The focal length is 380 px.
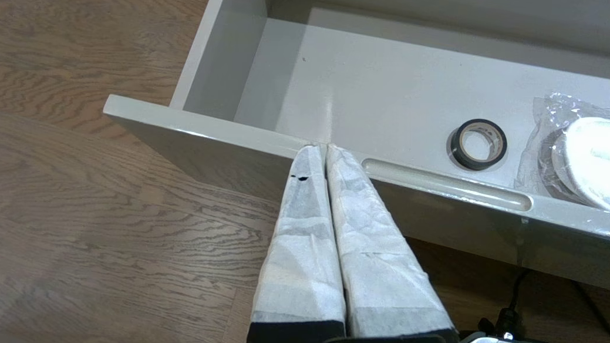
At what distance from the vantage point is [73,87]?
40.27 inches

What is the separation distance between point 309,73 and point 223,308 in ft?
1.860

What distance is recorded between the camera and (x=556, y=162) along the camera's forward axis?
18.61 inches

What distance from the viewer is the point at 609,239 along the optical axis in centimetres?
27.3

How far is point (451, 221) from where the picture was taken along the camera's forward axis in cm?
34.8

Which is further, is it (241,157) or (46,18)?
(46,18)

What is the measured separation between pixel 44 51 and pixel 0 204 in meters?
0.449

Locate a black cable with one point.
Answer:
(595, 311)

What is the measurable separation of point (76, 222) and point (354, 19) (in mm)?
808

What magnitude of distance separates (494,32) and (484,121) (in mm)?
143

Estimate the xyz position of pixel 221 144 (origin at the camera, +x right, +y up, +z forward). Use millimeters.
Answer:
(-70, 22, 315)

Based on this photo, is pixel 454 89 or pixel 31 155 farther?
pixel 31 155

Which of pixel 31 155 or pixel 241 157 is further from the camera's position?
pixel 31 155

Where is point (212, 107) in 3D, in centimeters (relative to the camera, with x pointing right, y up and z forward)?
(-11.0, 7.5, 44.7)

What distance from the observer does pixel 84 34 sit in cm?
107.1

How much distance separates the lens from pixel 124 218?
90.9cm

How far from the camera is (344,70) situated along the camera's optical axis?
54.9cm

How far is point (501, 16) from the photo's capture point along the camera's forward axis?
0.511 m
